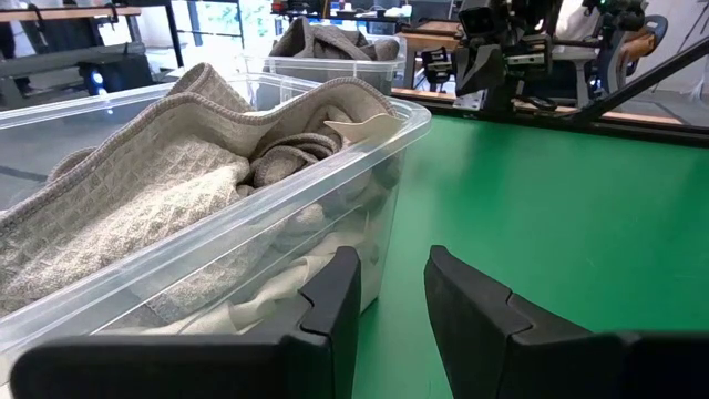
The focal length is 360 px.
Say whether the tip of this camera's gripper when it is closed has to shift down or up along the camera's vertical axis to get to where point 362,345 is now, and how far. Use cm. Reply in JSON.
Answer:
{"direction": "down", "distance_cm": 9.0}

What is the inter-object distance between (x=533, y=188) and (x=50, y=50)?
4226 mm

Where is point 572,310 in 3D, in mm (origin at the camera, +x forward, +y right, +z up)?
(303, 183, -92)

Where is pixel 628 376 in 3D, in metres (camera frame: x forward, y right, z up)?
(0.036, 0.027, -0.018)

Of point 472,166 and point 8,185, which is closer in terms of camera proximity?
point 8,185

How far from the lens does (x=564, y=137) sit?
0.651 meters

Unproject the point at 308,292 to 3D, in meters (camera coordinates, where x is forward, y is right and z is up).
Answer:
(0.075, -0.010, -0.019)

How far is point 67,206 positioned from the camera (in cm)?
14.4

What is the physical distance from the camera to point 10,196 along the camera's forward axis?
204 millimetres

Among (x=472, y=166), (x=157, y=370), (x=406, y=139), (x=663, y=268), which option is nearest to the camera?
(x=157, y=370)

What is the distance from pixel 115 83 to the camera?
3.234 meters

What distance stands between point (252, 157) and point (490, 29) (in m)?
0.435

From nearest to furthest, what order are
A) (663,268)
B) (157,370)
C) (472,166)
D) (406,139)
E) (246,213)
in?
1. (157,370)
2. (246,213)
3. (406,139)
4. (663,268)
5. (472,166)

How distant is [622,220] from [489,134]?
0.288 meters

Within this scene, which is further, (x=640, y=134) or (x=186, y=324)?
(x=640, y=134)

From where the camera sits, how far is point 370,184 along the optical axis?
212mm

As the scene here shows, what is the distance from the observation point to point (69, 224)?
145 millimetres

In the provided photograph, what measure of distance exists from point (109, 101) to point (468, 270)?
0.832 feet

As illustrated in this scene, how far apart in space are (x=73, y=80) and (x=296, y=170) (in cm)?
421.2

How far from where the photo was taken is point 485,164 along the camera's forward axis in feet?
1.788

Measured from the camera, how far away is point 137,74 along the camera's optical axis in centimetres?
340.8

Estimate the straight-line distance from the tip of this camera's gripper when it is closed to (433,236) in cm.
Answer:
28.9

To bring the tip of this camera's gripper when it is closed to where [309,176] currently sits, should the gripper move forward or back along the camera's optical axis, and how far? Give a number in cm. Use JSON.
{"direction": "forward", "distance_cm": 4.5}

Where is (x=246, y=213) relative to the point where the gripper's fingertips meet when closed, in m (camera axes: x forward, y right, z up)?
(0.019, -0.050, 0.015)

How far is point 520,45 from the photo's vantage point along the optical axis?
493mm

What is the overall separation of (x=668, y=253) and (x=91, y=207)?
1.599 feet

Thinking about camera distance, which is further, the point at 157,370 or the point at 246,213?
the point at 246,213
